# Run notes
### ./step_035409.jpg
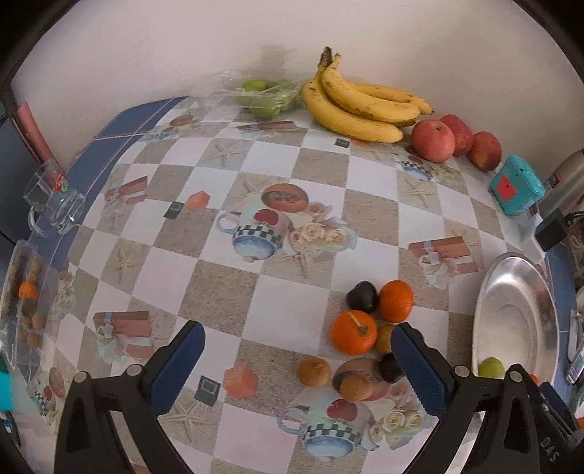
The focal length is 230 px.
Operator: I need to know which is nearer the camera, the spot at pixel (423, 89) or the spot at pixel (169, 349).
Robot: The spot at pixel (169, 349)
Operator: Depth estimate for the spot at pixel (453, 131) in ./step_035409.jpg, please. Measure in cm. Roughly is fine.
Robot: 27 cm
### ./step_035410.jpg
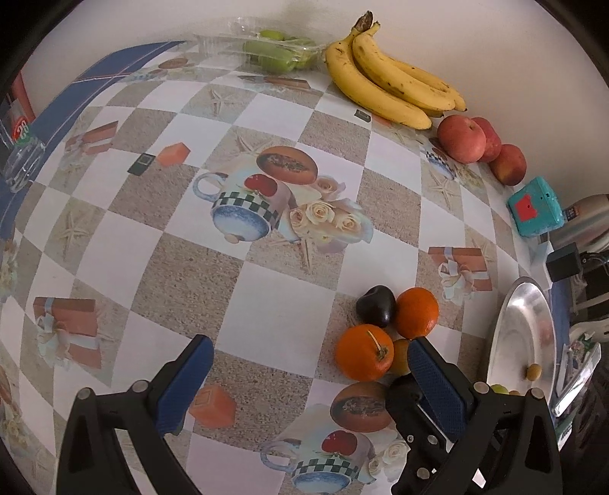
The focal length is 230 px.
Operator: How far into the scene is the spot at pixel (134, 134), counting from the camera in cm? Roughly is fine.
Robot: 16 cm
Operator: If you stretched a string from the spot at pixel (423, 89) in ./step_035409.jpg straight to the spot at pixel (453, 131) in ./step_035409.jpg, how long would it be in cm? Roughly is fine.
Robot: 11 cm
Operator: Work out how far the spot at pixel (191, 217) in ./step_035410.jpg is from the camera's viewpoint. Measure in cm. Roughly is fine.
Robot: 15 cm
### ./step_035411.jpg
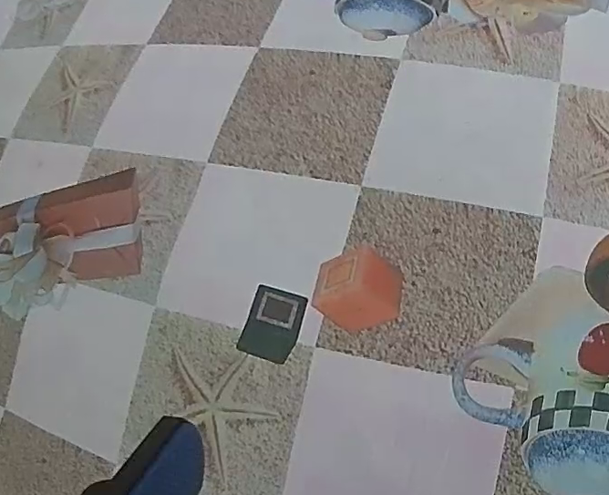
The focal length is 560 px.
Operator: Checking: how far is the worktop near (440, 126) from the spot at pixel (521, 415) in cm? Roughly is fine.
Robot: 11 cm
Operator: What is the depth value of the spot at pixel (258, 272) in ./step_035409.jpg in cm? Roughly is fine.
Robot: 21 cm
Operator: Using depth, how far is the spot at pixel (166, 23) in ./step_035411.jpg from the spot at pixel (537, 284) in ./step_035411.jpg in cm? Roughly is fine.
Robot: 22 cm
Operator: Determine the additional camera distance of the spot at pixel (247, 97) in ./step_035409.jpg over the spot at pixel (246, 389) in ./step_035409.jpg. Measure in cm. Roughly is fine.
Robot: 12 cm
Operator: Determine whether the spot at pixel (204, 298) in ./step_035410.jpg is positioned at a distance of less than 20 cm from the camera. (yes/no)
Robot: Yes
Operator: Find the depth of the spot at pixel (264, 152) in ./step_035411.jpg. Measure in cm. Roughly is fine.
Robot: 22 cm
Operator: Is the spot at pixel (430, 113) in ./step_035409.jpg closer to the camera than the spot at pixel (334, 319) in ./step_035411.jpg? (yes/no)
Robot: No
